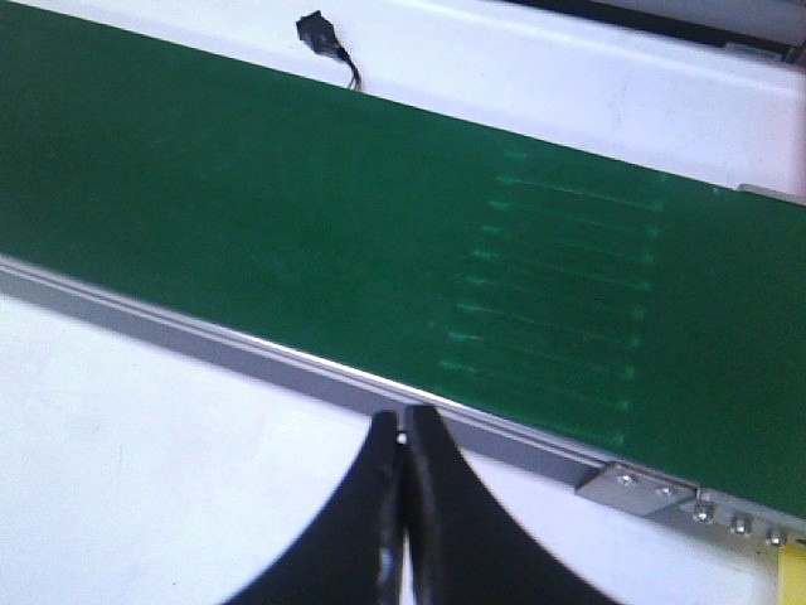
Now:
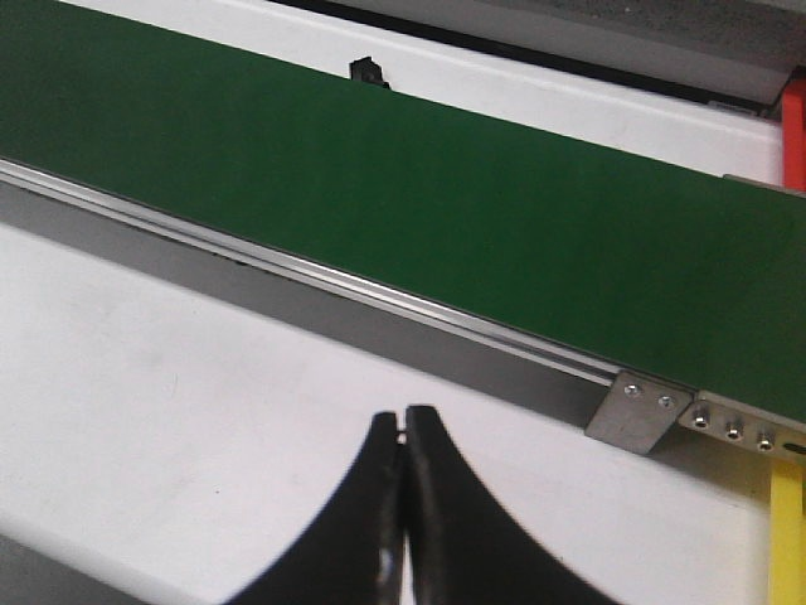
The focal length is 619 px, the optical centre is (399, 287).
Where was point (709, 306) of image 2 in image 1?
[718, 371]
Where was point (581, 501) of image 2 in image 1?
hidden
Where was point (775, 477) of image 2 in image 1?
[784, 558]
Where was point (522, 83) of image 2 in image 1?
[504, 33]
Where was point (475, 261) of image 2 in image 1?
[445, 325]
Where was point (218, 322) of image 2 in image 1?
[164, 376]
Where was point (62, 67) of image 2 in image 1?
out of view
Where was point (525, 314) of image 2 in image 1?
[504, 395]
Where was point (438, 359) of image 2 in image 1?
hidden
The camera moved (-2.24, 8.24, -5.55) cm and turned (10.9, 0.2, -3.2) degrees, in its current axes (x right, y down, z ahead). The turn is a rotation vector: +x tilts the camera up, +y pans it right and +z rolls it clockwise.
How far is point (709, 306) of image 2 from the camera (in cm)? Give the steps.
Same point in image 1: (718, 371)
Lens distortion: small
With the camera's turn undone = (718, 371) rotated by (-10.9, -0.2, 3.2) degrees = (722, 514)
Disparity in y = 514 - 306 = 208 px
Pixels from centre = 514 - 287 = 227 px
Depth = (focal length · move down - pixels from centre · move ahead) / disparity = (619 · 8.24 - 227 · (-5.55)) / 208 = (5100.56 - (-1259.85)) / 208 = 6360.41 / 208 = 30.6 cm
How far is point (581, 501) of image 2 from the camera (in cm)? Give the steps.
Same point in image 1: hidden, so can't triangulate
Depth ≈ 31.9 cm
